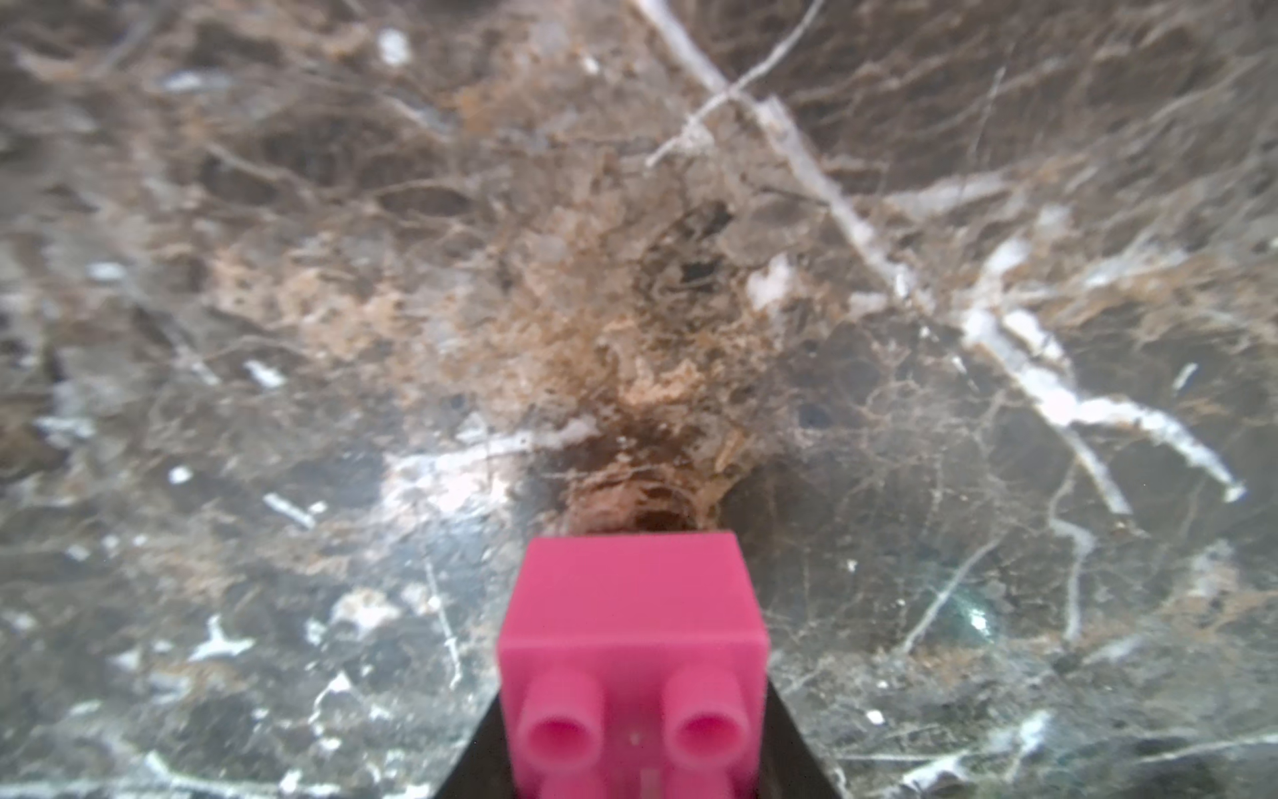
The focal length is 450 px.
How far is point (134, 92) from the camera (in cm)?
6.7
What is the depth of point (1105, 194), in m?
0.077
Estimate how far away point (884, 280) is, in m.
0.081
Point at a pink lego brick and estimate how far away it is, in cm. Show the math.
Position in the image: (632, 644)
Endpoints: (498, 665), (765, 665)
Apparent span = 765 − 498 = 267 px
Actual span ≈ 3.5 cm
Distance = focal length × actual span / apparent span = 450 × 3.5 / 267 = 5.9 cm
